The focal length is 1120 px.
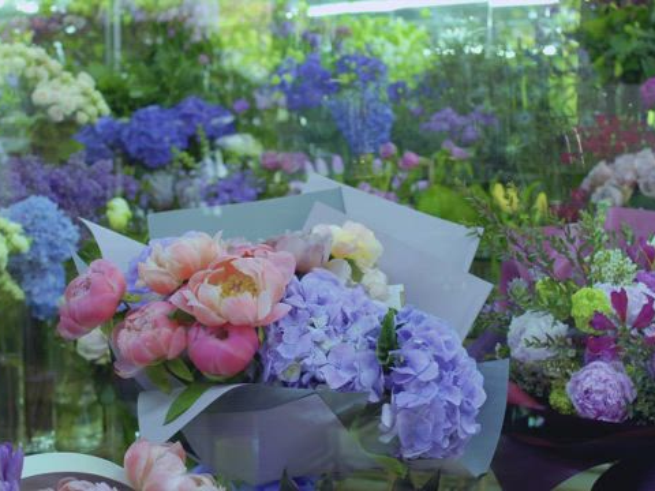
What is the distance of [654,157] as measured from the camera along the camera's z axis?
90.1 inches

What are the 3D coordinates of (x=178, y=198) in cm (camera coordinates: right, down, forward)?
(-35, -11, 262)

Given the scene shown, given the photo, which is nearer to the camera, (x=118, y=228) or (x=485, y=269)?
(x=485, y=269)

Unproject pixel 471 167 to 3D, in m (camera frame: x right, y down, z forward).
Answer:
(0.31, -0.17, 2.42)

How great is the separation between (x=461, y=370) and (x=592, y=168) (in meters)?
1.50

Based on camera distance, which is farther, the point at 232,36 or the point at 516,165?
the point at 232,36

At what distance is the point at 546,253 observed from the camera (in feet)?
3.53

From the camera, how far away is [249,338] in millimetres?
826

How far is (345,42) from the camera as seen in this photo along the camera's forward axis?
2.95m

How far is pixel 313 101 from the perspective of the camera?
2.83 metres

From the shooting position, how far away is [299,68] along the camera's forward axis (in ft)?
9.61

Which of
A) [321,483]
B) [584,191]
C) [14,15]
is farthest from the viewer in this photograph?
[14,15]

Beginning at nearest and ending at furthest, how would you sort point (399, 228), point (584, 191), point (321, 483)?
point (321, 483) → point (399, 228) → point (584, 191)

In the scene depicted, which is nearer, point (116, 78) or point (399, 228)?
point (399, 228)

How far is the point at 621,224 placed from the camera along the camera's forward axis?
3.84ft

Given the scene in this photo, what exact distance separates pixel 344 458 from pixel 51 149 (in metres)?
1.71

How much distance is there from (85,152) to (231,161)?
1.35 ft

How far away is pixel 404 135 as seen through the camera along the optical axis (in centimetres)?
265

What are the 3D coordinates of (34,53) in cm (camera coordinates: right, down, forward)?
(-65, -43, 250)

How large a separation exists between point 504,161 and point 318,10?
859 millimetres

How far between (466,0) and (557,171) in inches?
28.1

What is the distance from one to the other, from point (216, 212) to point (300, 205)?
0.09 m

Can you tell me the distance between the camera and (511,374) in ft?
3.45
